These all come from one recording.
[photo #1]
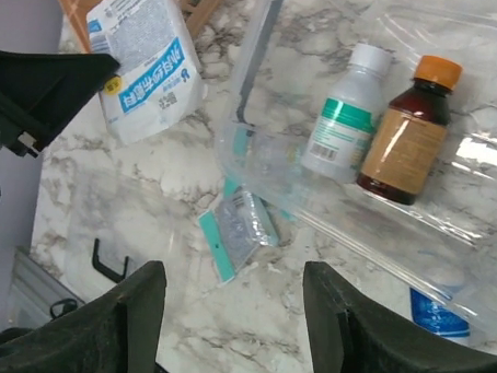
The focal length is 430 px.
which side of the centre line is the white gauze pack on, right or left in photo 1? left
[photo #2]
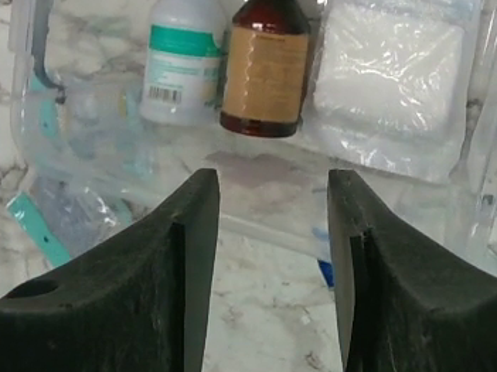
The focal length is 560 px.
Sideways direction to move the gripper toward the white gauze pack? right
